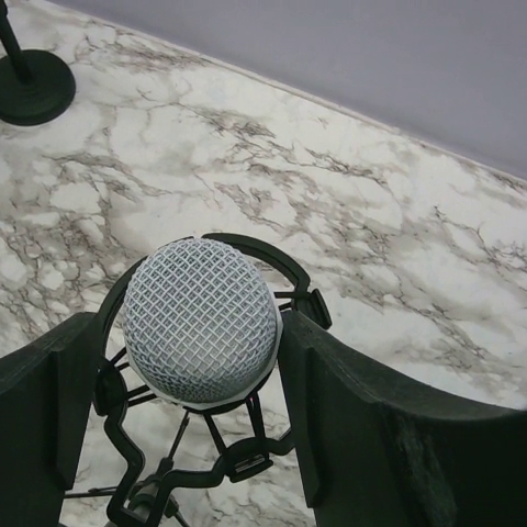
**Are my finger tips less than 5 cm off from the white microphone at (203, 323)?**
Yes.

